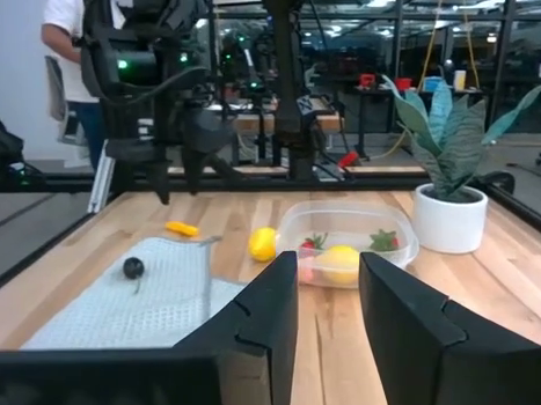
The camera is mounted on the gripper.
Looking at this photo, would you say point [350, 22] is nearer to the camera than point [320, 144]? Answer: No
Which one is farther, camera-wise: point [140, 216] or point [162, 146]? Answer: Point [140, 216]
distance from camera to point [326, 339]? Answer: 0.347 m
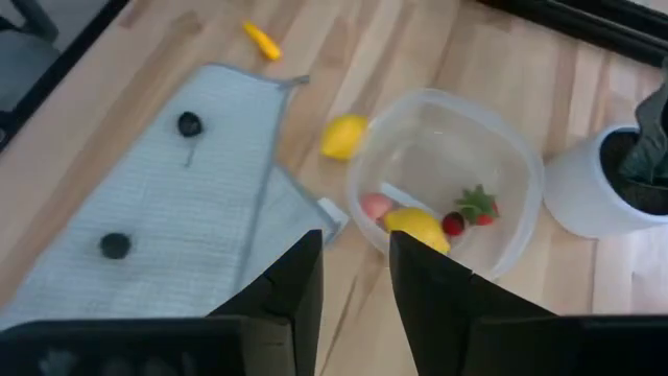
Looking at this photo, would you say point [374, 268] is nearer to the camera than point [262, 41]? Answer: Yes
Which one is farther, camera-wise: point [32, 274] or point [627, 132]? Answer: Point [627, 132]
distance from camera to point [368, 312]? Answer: 0.305 m
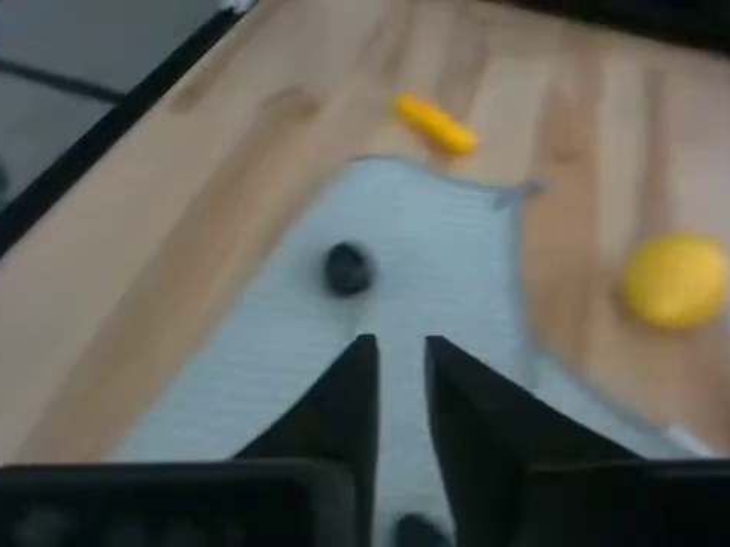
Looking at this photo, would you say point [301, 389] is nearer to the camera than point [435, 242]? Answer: Yes
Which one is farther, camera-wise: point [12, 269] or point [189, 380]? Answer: Point [12, 269]
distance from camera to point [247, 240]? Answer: 0.246 m
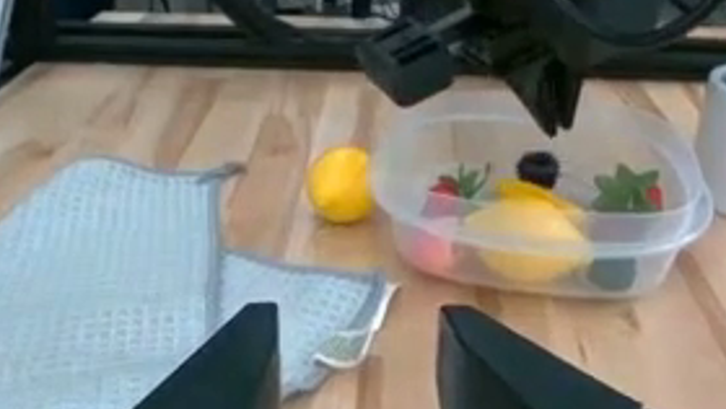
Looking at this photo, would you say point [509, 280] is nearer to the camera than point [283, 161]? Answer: Yes
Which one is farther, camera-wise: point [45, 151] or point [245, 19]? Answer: Point [245, 19]
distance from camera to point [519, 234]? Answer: 0.398 m
